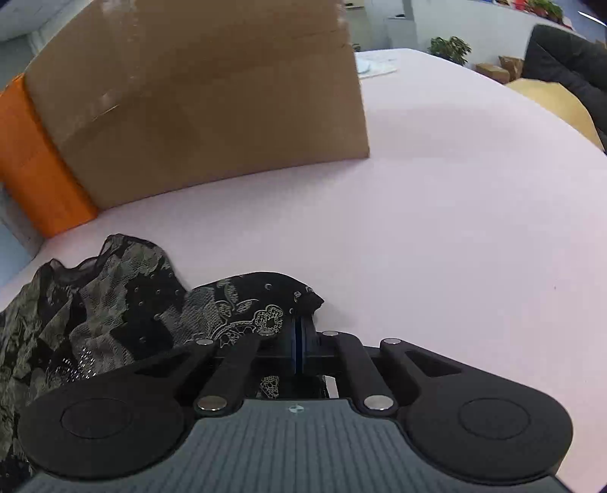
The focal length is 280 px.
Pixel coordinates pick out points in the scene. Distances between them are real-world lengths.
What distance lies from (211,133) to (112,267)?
0.166 meters

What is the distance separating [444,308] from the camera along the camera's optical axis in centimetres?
14.7

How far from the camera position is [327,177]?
25.7 centimetres

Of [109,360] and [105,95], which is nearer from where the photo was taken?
[109,360]

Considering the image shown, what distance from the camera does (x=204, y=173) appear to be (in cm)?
29.5

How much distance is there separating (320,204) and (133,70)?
22.7cm

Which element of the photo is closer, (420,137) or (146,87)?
(146,87)

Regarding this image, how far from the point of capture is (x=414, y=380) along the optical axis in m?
0.064

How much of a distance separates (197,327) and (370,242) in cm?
12.6

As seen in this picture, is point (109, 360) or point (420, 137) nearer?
point (109, 360)

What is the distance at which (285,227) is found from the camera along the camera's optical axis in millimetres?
224

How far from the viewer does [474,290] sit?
0.149 m

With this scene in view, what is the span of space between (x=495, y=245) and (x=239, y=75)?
248mm

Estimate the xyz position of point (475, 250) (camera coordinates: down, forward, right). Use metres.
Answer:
(-0.003, 0.167, 0.122)

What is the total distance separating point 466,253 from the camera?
6.57 inches

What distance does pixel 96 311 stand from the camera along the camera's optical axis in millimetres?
209

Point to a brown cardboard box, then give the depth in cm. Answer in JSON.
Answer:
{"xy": [205, 99], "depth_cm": 23.1}

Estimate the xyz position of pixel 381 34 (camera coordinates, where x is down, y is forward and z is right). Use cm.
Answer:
(-276.6, 268.5, 107.7)
